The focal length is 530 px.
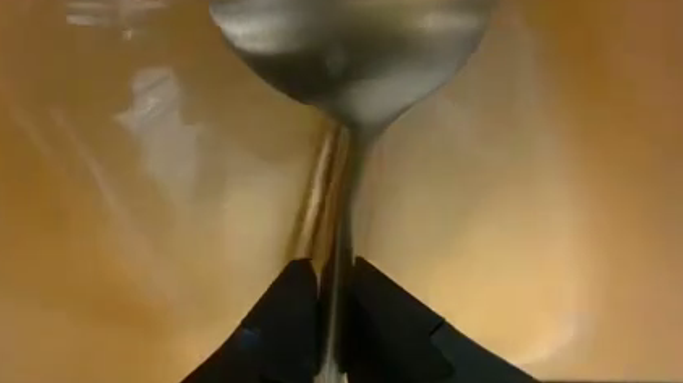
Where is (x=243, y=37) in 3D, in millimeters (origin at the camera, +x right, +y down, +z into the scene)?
(-18, -28, 93)

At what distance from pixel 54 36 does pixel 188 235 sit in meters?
0.057

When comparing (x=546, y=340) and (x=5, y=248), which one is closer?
(x=5, y=248)

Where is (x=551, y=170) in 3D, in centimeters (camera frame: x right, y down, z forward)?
(5.5, -0.6, 14.7)

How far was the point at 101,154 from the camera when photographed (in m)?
0.119

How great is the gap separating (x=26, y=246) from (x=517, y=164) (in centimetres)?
13.0

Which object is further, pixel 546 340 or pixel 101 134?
pixel 546 340

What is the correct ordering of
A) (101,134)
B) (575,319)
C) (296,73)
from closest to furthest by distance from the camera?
(296,73), (101,134), (575,319)

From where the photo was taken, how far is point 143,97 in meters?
0.115

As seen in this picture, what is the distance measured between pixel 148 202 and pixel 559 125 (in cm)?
10.7

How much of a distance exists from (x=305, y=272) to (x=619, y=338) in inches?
4.83

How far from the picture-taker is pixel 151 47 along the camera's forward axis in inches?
4.35

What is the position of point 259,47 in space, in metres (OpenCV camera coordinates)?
(-0.015, -0.026, 0.093)

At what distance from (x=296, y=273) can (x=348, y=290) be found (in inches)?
0.47

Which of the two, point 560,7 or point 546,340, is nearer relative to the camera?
point 560,7

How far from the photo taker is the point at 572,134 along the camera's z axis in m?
0.144

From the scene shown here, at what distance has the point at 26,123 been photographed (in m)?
0.112

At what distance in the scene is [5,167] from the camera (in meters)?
0.116

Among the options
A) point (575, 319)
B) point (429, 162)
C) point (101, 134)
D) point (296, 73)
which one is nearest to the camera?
point (296, 73)

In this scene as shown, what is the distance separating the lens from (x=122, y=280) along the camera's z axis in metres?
0.134

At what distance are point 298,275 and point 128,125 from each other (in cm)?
5.7

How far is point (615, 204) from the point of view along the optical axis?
15.5 centimetres

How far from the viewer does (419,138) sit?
0.134 metres
